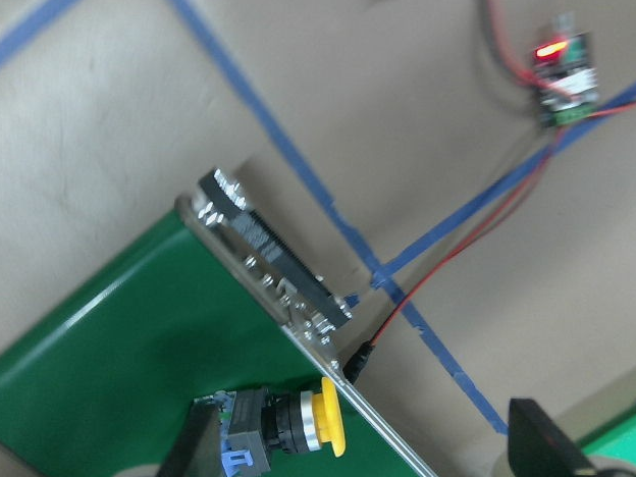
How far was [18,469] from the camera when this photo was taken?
0.25m

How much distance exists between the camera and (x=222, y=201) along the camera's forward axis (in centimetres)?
22.2

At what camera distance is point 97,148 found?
10.79 inches

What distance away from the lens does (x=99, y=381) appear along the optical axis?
0.784 feet

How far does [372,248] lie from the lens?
31.6 cm

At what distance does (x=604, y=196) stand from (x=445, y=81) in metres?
0.14

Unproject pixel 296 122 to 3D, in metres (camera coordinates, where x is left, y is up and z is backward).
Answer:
(0.013, 0.070, -0.285)

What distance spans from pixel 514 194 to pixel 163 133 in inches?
8.97

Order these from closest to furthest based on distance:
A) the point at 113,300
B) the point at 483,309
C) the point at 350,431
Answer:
1. the point at 113,300
2. the point at 350,431
3. the point at 483,309

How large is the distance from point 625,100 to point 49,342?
36.9 centimetres

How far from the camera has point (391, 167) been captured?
11.85 inches

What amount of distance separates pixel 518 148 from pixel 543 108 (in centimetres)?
2.8

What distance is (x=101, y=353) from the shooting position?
23.5cm

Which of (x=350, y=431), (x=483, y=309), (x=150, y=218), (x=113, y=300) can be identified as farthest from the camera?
(x=483, y=309)

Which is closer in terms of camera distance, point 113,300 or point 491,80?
point 113,300

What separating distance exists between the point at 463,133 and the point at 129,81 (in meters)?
0.20

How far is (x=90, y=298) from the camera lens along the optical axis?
0.23m

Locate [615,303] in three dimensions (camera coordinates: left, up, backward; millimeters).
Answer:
(-226, -49, -356)

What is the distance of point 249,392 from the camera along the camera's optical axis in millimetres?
248

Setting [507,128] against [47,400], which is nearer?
[47,400]

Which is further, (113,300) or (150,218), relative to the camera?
(150,218)

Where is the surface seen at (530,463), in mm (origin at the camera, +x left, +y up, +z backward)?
(-58, -61, -127)

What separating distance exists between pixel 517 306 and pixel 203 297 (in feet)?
0.76
